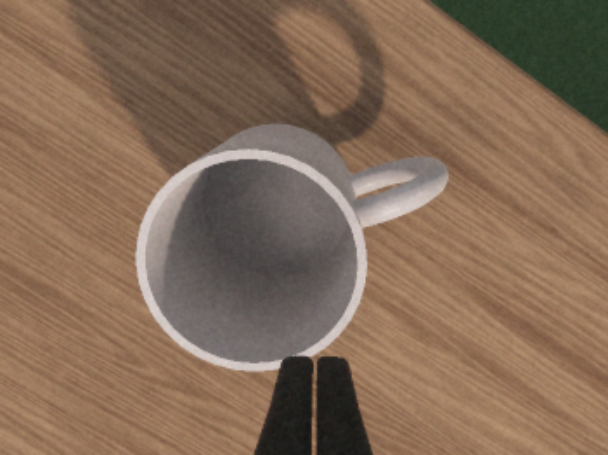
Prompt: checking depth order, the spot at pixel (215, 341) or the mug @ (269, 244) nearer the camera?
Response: the spot at pixel (215, 341)

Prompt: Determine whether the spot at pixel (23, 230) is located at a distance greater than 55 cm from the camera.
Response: no

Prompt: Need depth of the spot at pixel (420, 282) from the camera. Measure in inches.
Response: ~12.8 in

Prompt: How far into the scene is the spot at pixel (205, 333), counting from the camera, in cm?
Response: ~23.8 cm

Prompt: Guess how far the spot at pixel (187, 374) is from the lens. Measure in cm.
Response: ~34.2 cm

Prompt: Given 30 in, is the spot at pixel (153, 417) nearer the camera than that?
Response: yes

